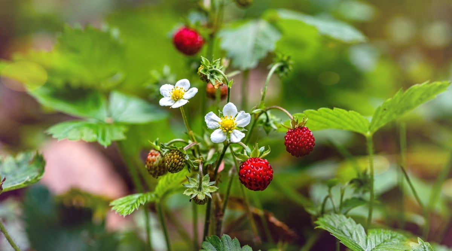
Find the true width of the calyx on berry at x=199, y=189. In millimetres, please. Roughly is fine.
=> My estimate is 12 millimeters.
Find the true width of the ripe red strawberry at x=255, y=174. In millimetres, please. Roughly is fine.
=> My estimate is 11 millimeters.
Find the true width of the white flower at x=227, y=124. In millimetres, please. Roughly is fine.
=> My estimate is 14 millimeters.
